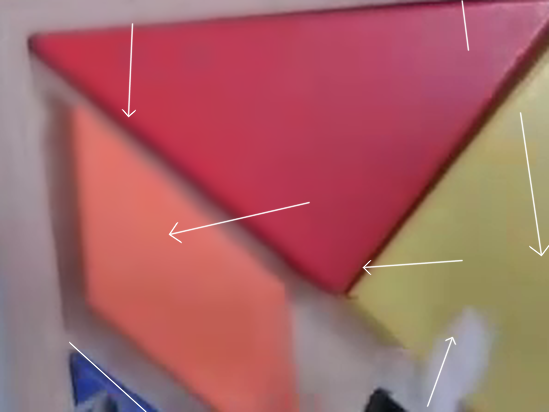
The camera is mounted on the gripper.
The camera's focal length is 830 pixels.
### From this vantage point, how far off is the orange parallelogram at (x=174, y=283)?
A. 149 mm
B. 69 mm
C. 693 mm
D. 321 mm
A.

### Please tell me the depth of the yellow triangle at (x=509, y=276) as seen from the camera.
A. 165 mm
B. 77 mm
A.

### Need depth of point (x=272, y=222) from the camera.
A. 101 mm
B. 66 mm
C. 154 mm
C.

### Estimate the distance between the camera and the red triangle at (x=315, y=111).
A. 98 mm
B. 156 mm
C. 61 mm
B.

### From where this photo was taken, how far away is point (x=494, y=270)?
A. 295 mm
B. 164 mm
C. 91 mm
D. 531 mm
B.

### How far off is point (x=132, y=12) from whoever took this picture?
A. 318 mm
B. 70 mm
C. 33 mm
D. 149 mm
D.

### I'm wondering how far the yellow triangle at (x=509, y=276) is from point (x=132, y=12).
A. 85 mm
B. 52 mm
A.

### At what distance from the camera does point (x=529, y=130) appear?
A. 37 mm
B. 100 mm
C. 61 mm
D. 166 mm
D.

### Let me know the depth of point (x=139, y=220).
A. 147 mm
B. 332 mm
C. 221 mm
A.

